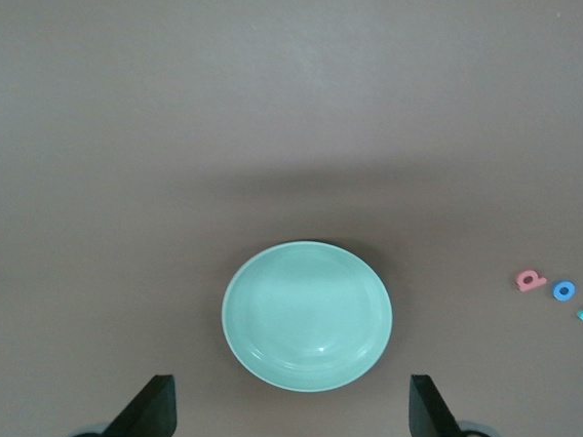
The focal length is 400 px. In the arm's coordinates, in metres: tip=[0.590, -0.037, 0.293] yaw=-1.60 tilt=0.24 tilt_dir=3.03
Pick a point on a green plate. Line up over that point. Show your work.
Green plate: at (306, 315)
Going straight down, the gripper lands at: (313, 201)
Offset right in the picture ≈ -0.012 m
Offset up in the picture ≈ -0.141 m
Picture right, in the arm's axes = (cos(yaw), sin(yaw)) = (cos(-1.60), sin(-1.60)) = (-0.029, -1.000)
Picture up, in the arm's axes = (-sin(yaw), cos(yaw)) = (1.000, -0.029)
Move = offset right * picture right + offset up * picture up = -0.012 * (-0.029, -1.000) + (-0.141) * (1.000, -0.029) = (-0.141, 0.016) m
Target = tip + move = (0.590, -0.037) + (-0.141, 0.016) = (0.449, -0.021) m
Length of the move = sqrt((-0.141)^2 + 0.016^2) = 0.142 m
Lined up to begin with (within 0.02 m)? 0.142 >= 0.02, so no
